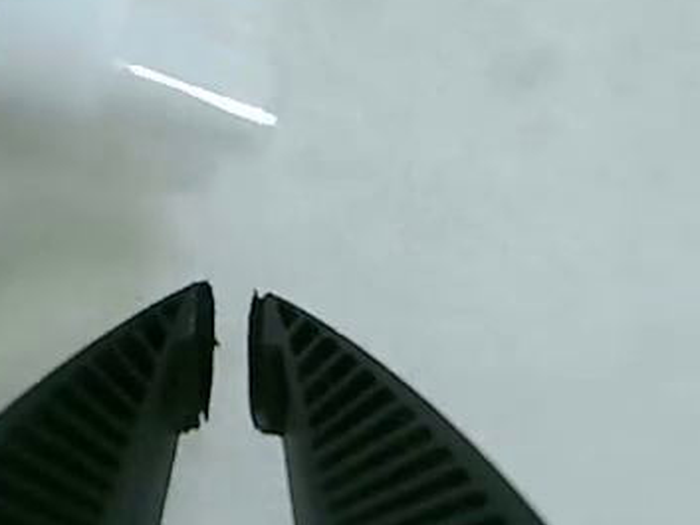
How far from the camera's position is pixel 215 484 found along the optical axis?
159 mm

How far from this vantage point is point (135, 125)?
13.6 cm

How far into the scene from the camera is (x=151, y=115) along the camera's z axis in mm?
136

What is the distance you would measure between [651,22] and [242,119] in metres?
0.07

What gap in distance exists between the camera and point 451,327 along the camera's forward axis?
16.6cm

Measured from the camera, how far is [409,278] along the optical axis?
160 mm

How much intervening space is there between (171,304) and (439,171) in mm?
54

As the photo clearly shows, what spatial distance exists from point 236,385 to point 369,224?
3.7 cm

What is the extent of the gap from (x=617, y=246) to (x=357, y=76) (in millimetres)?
61

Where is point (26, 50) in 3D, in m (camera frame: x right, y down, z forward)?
(-0.047, -0.031, 0.127)

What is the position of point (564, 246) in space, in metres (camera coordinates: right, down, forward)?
(0.039, -0.003, 0.167)

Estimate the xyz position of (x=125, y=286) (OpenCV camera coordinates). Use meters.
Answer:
(-0.036, 0.004, 0.143)

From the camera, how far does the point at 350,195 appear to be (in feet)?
0.50

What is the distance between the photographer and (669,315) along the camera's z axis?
7.12 inches

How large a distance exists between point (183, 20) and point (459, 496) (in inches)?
3.16

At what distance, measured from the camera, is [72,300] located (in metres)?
0.14

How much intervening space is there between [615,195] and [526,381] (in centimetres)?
3.9

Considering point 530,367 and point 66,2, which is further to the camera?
point 530,367

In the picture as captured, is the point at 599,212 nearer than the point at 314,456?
No

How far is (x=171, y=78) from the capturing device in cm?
13.5

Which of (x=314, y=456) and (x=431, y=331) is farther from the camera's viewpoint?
(x=431, y=331)
